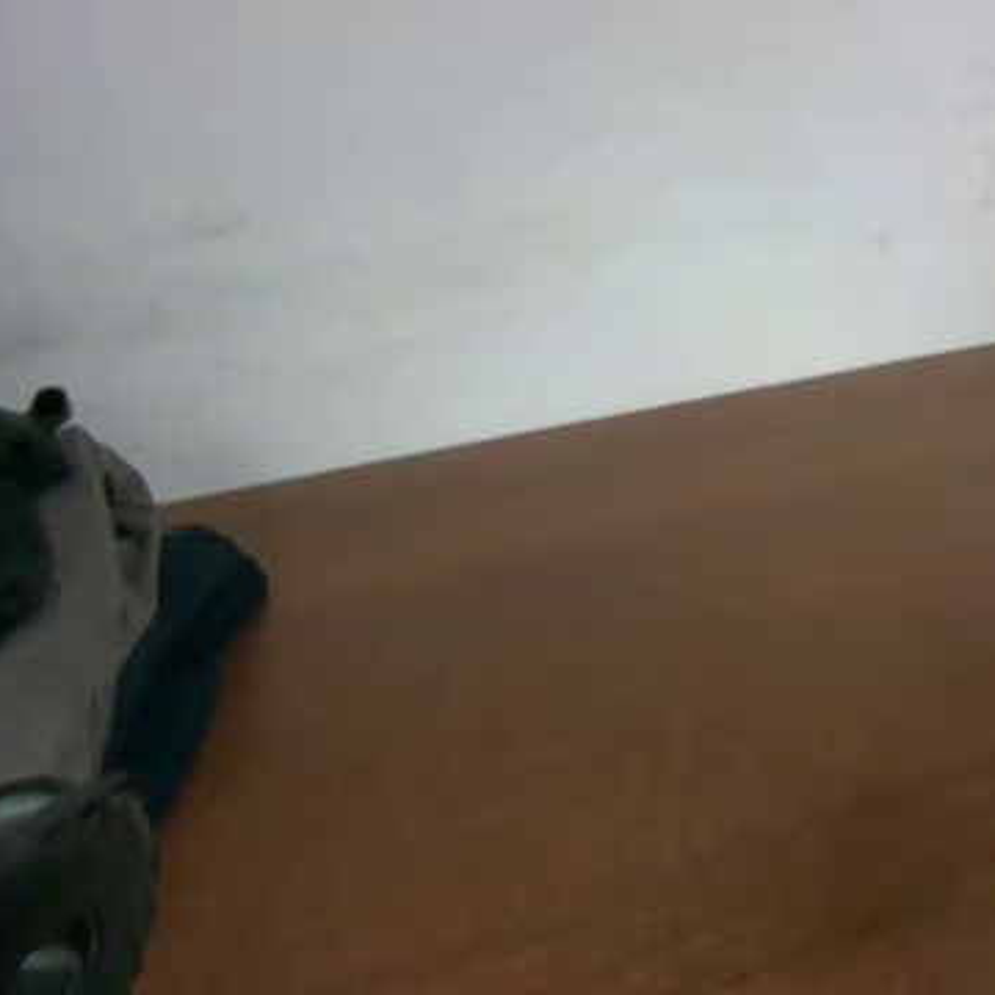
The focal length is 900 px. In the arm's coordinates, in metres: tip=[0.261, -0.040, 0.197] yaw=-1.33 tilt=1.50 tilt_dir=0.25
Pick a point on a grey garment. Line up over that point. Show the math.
Grey garment: at (17, 722)
Spot straight below the gripper: below the image
Error right in the image ≈ -0.201 m
Error up in the image ≈ 0.153 m
Image right, in the arm's axes = (cos(yaw), sin(yaw)) = (cos(-1.33), sin(-1.33)) = (0.238, -0.971)
Image up, in the arm's axes = (-sin(yaw), cos(yaw)) = (0.971, 0.238)
Move = error right × image right + error up × image up = -0.201 × (0.238, -0.971) + 0.153 × (0.971, 0.238) = (0.101, 0.232) m
Target = tip + move = (0.261, -0.040) + (0.101, 0.232) = (0.362, 0.192) m
Length of the move = √(0.101² + 0.232²) = 0.253 m
Lined up already (within 0.02 m)? 0.253 ≥ 0.02, so no
